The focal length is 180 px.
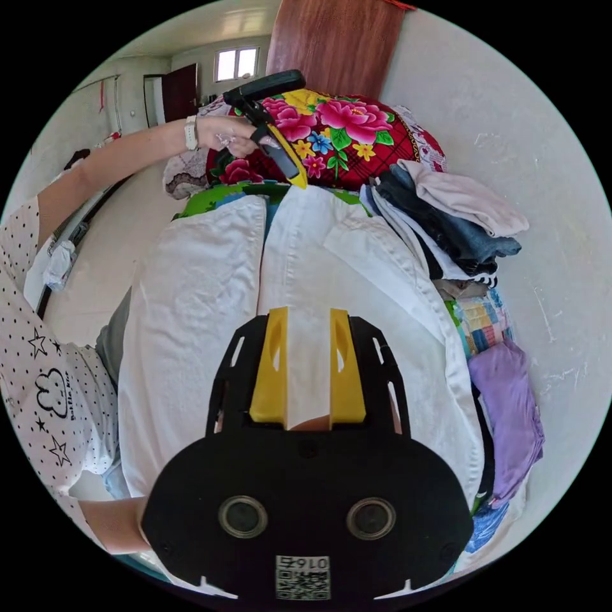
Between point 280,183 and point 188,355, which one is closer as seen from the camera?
point 188,355

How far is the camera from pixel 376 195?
1.314 ft

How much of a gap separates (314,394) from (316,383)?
1.4cm

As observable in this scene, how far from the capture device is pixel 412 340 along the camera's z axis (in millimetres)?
272

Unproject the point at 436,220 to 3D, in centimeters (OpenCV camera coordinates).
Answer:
(25.8, -18.2, 27.8)

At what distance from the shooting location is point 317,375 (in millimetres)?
223

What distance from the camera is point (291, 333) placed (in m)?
0.247

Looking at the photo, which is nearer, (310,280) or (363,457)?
(363,457)

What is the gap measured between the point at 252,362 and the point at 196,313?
9.25 inches

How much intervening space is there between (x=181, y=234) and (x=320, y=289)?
336mm

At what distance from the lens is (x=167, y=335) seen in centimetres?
23.2

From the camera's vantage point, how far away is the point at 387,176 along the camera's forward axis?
353mm

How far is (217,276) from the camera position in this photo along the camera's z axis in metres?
0.286

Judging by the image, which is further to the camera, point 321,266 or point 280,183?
point 280,183

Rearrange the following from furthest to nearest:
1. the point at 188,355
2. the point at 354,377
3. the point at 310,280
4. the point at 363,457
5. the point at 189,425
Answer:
1. the point at 310,280
2. the point at 188,355
3. the point at 189,425
4. the point at 354,377
5. the point at 363,457

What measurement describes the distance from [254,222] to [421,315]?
368 millimetres

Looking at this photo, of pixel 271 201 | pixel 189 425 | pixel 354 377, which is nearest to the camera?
pixel 354 377

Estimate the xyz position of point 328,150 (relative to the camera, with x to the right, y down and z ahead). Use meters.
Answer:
(0.061, -0.473, 0.401)

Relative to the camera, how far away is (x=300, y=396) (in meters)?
0.204

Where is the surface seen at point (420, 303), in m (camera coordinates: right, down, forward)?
(0.199, -0.015, 0.280)

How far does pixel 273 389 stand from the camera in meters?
0.067

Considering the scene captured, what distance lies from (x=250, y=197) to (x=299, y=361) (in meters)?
0.359

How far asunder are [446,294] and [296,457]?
0.413 metres
